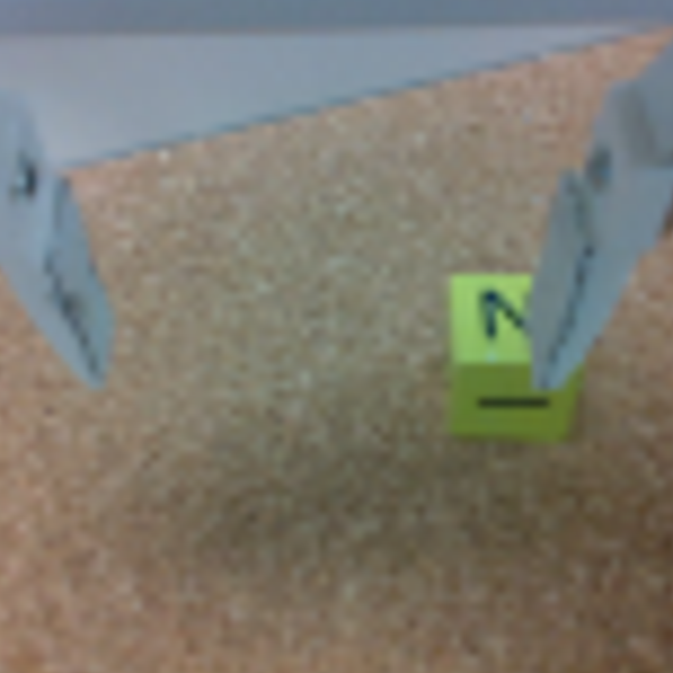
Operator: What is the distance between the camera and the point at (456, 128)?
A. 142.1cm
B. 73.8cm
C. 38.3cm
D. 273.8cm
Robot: C
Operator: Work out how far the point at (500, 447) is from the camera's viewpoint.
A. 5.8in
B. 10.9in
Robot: B
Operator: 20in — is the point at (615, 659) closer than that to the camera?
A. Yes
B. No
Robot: A
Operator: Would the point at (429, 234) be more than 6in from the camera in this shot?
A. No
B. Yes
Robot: B
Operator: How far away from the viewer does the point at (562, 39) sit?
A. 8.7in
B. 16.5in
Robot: B
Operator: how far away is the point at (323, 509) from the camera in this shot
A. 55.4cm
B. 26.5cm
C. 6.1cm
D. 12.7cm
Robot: B
